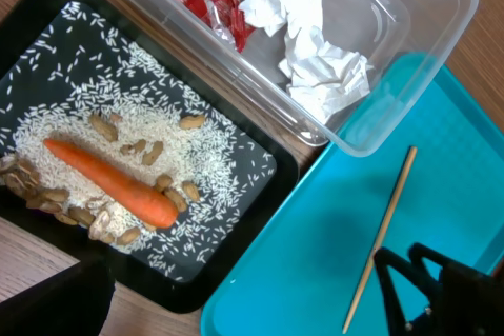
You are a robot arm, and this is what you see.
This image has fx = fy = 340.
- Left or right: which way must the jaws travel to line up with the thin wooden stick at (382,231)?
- Right
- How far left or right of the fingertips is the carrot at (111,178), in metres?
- Left by 0.145 metres
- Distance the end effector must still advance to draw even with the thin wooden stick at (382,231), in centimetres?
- 26.0 centimetres
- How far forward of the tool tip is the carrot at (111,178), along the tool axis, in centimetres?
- 18.9 centimetres
